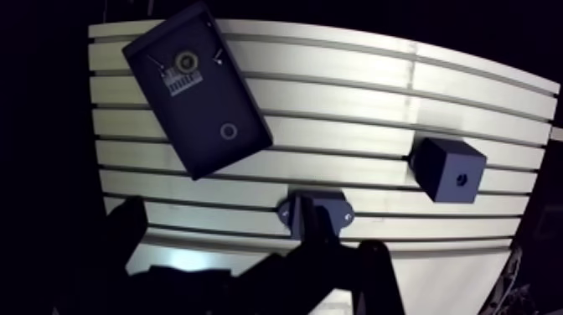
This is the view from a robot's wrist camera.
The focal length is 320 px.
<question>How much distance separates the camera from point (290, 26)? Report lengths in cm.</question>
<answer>Close to 39.2 centimeters.</answer>
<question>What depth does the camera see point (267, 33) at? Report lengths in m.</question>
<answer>It's about 0.393 meters away.</answer>
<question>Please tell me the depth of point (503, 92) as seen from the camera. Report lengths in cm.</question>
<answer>It's 41.8 centimeters away.</answer>
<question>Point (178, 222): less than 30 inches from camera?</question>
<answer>yep</answer>
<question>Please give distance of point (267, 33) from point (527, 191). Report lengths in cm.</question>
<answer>Just about 55.7 centimeters.</answer>
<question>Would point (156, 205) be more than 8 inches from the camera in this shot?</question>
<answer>yep</answer>
